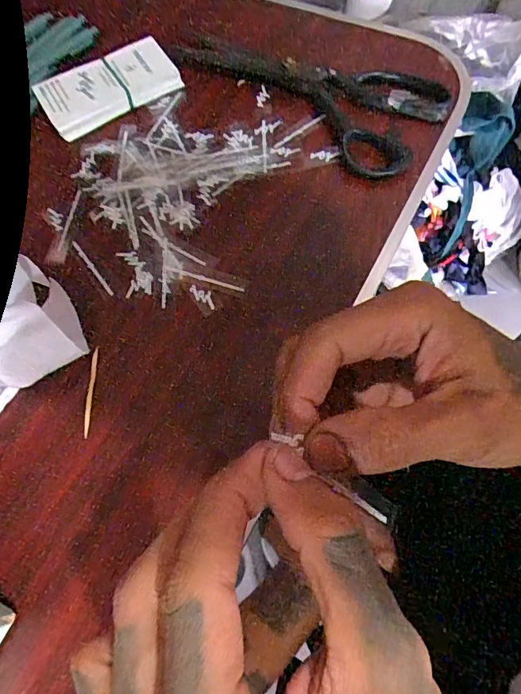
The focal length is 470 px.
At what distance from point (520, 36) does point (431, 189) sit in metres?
0.259

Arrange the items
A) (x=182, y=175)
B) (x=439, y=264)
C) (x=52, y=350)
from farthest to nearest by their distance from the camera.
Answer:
1. (x=439, y=264)
2. (x=182, y=175)
3. (x=52, y=350)

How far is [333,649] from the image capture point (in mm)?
122

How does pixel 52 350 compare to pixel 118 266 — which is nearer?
pixel 52 350

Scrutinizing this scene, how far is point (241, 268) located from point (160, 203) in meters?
0.083

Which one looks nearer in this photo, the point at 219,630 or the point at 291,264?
the point at 219,630

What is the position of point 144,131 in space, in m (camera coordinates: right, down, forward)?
(-0.093, -0.174, 0.377)

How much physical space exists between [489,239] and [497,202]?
0.248ft

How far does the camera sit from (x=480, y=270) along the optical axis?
100.1cm

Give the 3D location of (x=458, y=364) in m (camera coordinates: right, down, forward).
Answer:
(0.077, 0.007, 0.181)

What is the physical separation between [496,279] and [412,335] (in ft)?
3.126

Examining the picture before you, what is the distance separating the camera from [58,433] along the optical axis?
281mm

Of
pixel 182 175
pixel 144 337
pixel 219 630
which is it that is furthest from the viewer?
pixel 182 175

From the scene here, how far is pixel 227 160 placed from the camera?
360mm

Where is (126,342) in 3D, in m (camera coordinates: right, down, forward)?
(-0.087, -0.003, 0.303)

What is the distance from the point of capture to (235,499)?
14.1 centimetres

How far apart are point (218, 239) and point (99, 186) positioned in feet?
0.346

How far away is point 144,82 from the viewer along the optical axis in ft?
1.248

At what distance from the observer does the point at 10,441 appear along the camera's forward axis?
27.9 centimetres

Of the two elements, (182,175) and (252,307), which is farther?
(182,175)

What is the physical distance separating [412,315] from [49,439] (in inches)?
8.66

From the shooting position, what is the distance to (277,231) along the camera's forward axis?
1.106 ft

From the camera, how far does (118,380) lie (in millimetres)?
293
